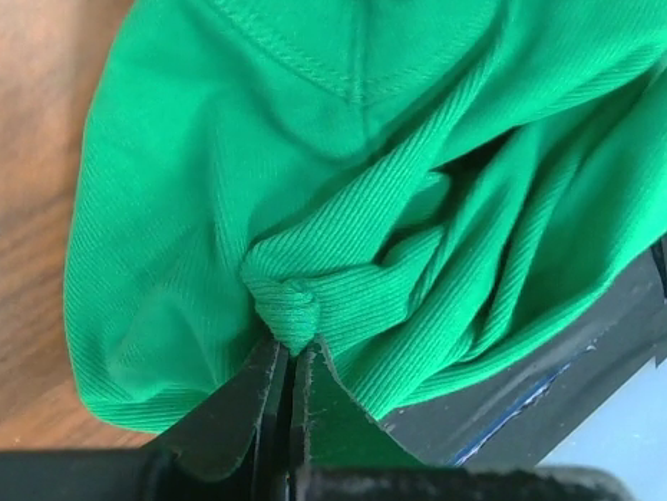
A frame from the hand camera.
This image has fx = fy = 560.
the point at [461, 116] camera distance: 6.1 inches
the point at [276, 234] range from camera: 5.7 inches
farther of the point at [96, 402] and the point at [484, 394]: The point at [484, 394]
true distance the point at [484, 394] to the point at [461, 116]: 6.9 inches
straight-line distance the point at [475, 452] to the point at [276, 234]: 8.1 inches
